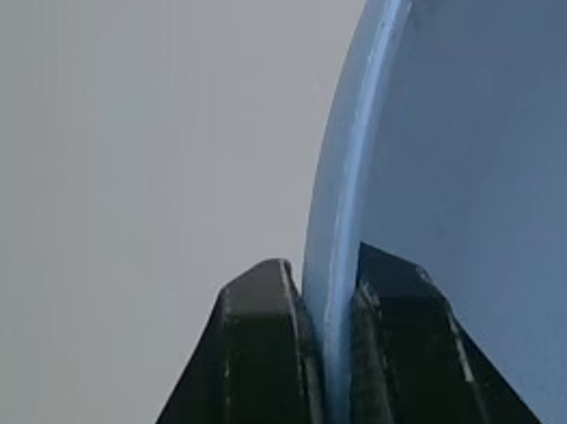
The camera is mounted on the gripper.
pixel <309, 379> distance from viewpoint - 7 cm
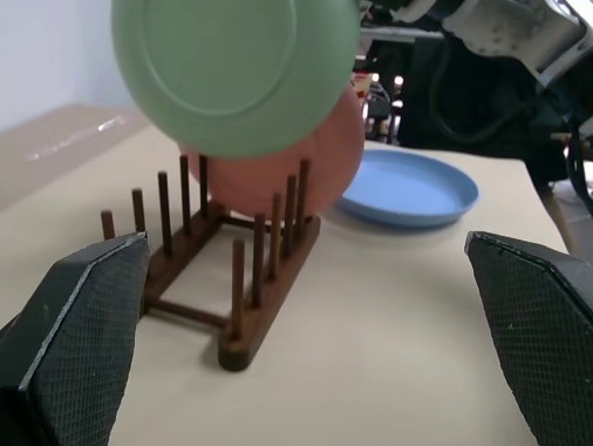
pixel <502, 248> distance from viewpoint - 9 cm
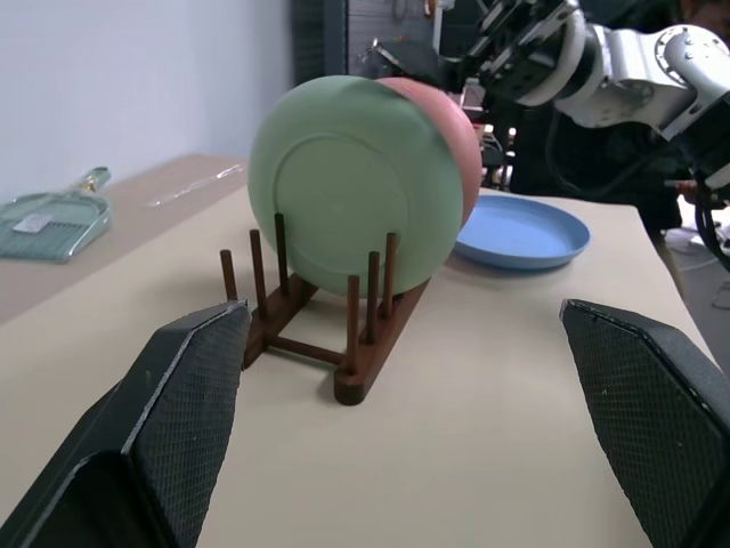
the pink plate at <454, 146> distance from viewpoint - 34 cm
